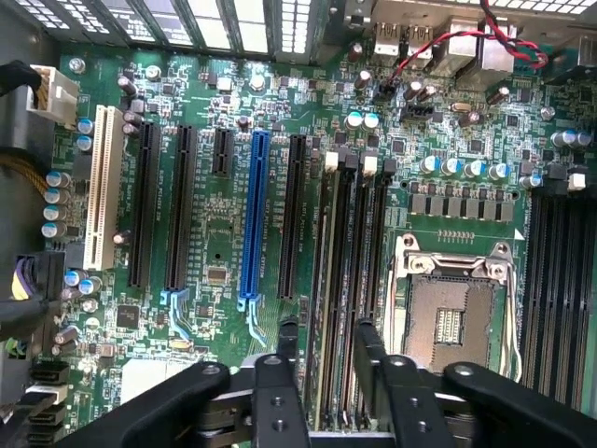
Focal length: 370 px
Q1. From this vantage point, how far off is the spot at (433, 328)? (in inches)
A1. 8.3 in

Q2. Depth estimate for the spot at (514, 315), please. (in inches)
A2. 8.3 in

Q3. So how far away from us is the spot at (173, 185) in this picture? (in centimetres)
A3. 20.0 cm

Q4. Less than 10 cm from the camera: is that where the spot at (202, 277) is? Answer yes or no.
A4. No

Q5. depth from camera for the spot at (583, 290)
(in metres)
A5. 0.216 m

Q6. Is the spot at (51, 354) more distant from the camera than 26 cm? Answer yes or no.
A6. No

